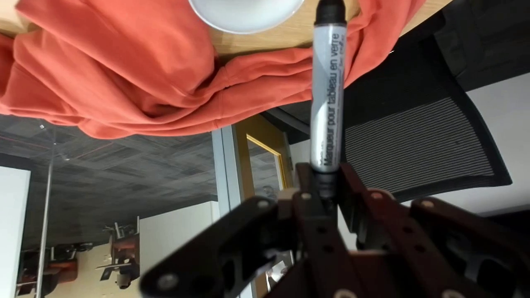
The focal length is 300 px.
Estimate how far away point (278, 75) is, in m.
0.501
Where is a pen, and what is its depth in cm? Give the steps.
Location: (330, 23)
Edge pixels: (312, 98), (343, 99)
Apparent span = √((343 − 312)² + (99 − 98)²) = 31 px
Actual span ≈ 1.5 cm
Depth = focal length × actual span / apparent span = 300 × 1.5 / 31 = 14.5 cm
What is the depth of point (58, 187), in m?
3.116
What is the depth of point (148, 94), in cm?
39.3
